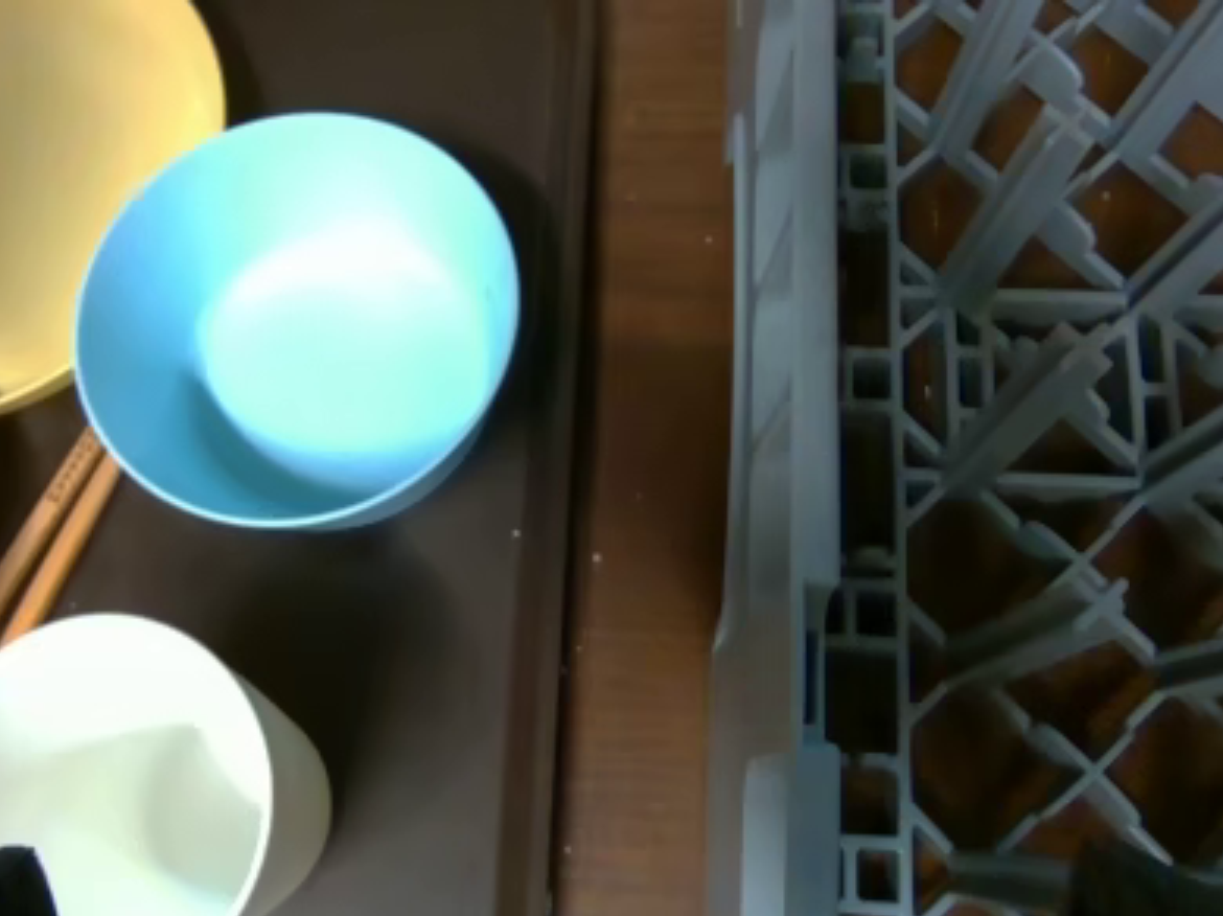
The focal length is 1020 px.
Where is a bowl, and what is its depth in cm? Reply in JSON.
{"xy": [299, 299], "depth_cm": 31.0}
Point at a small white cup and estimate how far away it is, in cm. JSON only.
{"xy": [111, 757], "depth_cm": 25.6}
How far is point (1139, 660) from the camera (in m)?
0.265
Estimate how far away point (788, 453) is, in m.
0.197
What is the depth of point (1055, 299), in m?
0.283
